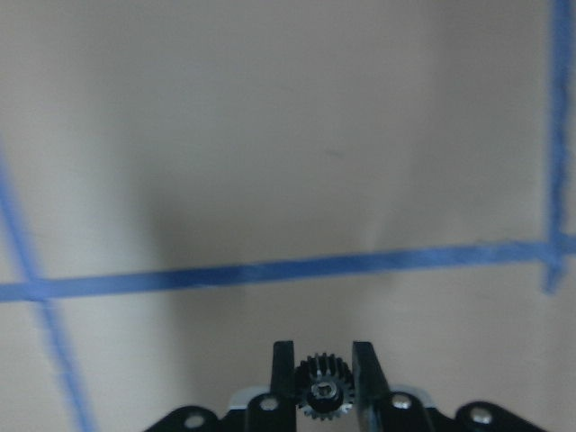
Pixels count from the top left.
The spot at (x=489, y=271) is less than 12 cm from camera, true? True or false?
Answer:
false
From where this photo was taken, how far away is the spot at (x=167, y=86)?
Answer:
~19.9 cm
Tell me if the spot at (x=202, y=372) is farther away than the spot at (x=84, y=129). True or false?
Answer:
true
